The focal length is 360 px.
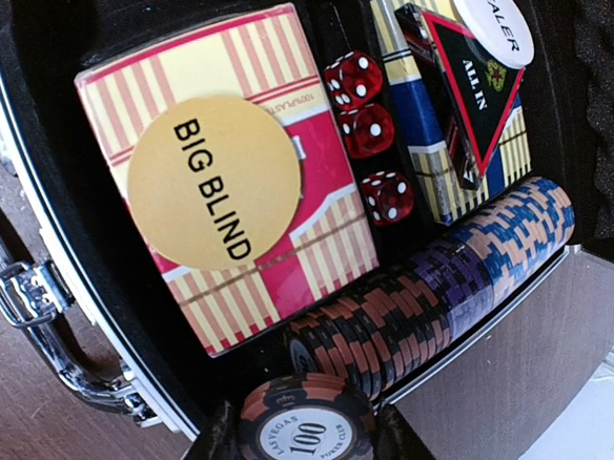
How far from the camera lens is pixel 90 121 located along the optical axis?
77 millimetres

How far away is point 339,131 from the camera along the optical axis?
106 mm

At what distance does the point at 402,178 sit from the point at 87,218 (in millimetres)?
101

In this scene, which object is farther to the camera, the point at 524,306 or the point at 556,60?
the point at 524,306

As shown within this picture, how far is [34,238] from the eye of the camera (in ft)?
0.316

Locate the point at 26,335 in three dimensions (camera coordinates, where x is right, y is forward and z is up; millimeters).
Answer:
(-95, 92, -36)

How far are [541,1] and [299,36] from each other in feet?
0.389

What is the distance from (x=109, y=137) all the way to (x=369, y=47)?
8.9 cm

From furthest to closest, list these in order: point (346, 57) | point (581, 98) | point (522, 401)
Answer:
point (522, 401)
point (581, 98)
point (346, 57)

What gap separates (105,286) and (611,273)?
0.439 metres

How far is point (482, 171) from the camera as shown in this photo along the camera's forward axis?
0.115 metres

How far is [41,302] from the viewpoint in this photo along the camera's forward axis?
0.267ft

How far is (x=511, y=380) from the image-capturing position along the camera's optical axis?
234 mm

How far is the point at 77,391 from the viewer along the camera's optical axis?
0.100 meters

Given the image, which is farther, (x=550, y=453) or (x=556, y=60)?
(x=550, y=453)

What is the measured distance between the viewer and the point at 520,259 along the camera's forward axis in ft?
0.415

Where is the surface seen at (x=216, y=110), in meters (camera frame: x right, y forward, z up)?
(-0.023, 0.086, 0.031)

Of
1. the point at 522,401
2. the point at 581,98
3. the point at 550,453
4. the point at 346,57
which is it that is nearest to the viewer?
the point at 346,57

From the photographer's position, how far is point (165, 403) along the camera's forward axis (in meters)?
0.092

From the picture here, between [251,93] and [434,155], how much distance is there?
0.224ft

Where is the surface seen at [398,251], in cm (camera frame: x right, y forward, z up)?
(3.5, 13.1, -0.8)

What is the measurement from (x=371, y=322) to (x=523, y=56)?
0.383 ft

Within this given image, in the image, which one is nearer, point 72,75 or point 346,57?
point 72,75
